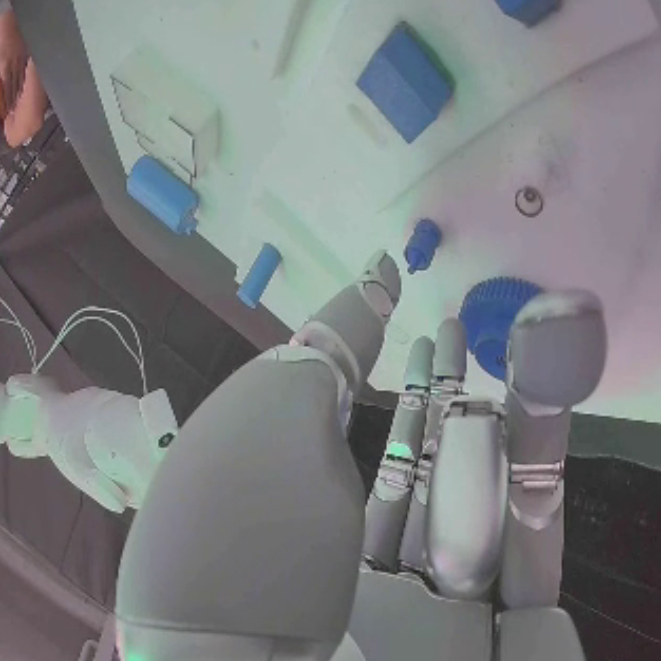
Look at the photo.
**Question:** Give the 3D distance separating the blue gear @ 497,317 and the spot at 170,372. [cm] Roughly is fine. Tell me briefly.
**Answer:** Estimated: 128 cm.

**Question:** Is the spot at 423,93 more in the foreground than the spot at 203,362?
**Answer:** Yes.

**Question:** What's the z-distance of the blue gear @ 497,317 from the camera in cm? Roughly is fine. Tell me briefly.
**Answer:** 11 cm, roughly.

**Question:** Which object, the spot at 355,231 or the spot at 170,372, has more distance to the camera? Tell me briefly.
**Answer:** The spot at 170,372 is deeper.

